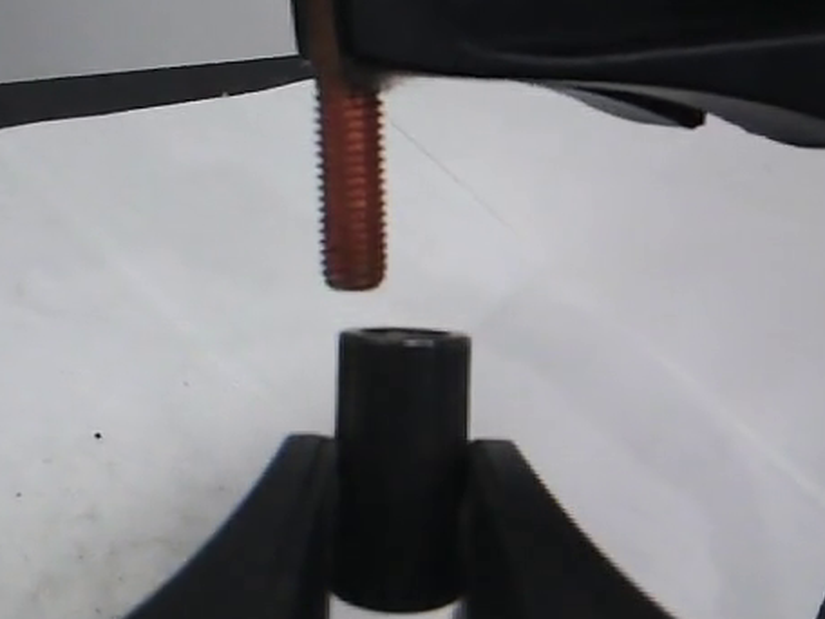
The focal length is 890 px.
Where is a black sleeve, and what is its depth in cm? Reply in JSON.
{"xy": [404, 393], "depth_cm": 11.1}
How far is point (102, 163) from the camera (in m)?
0.600
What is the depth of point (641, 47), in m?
0.115
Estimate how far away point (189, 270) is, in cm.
56.3
